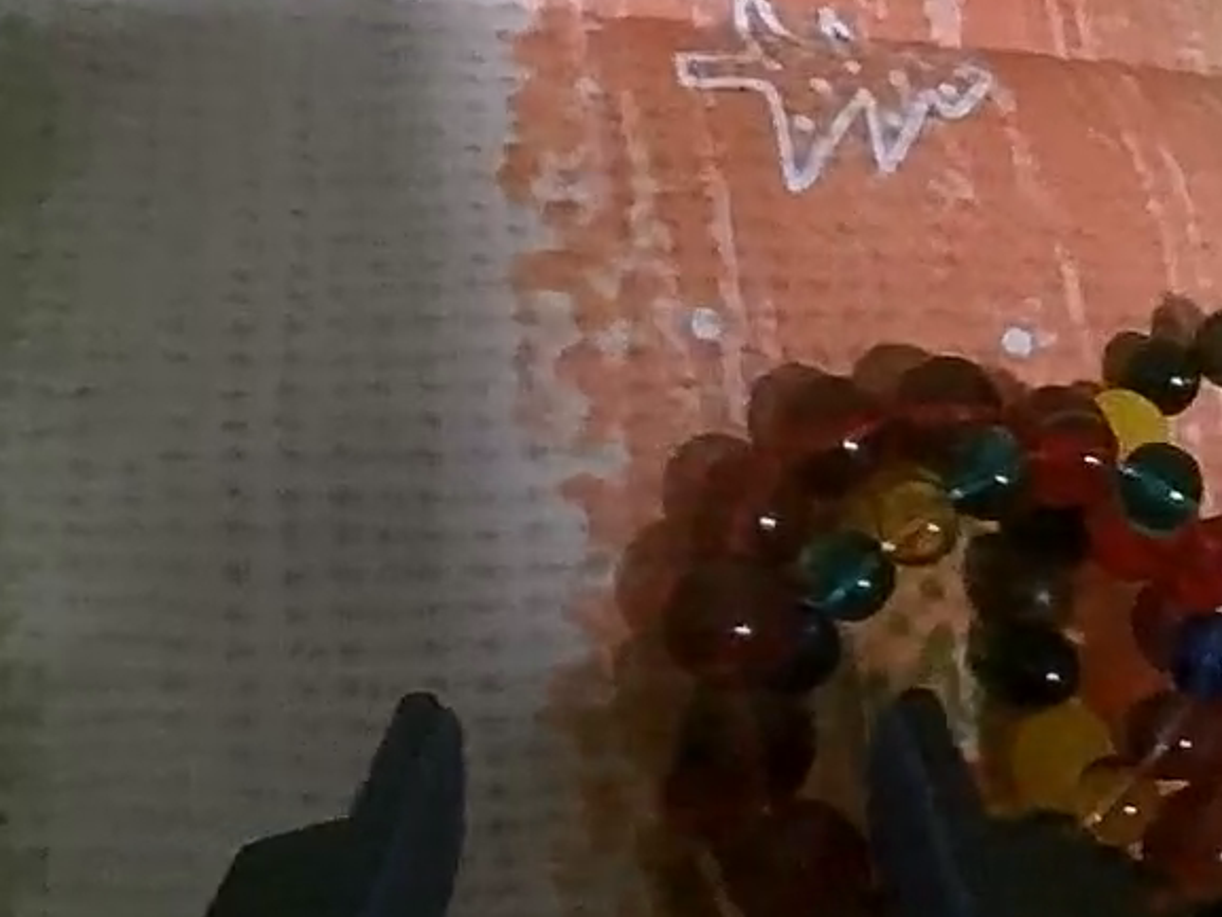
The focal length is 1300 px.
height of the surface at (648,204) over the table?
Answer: ~0.0 centimetres
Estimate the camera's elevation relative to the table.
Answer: ~13.5 centimetres
